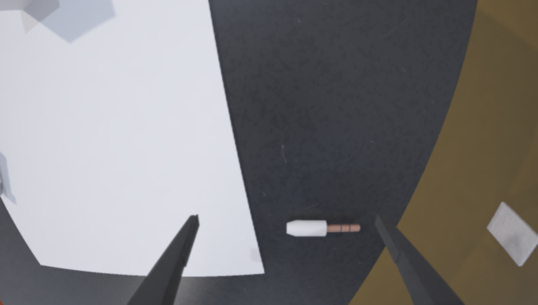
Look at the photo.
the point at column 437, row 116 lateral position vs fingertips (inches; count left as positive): -5
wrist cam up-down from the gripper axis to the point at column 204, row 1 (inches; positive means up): +4
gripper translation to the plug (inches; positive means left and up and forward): (-1, -3, +3)
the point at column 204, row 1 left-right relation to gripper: left
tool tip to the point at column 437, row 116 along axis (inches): 3
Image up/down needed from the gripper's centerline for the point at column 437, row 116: up
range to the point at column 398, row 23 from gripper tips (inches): 6
